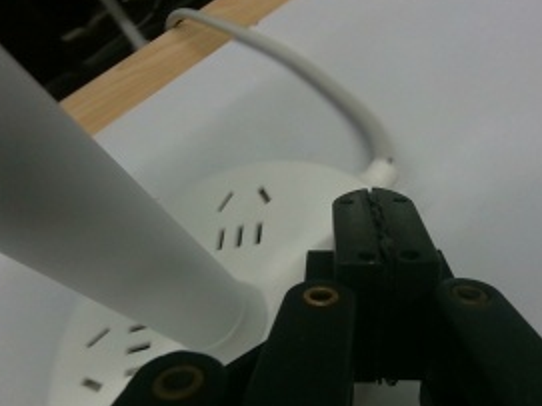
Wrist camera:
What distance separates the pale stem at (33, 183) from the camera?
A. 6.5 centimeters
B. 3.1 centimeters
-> A.
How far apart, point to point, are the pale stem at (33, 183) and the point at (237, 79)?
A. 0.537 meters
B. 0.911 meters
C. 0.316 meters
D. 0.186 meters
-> D.
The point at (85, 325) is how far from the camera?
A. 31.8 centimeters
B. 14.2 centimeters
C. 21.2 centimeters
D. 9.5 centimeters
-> B.
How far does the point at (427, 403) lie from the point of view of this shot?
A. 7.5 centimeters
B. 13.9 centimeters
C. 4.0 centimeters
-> A.
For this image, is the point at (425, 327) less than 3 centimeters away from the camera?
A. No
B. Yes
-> A.
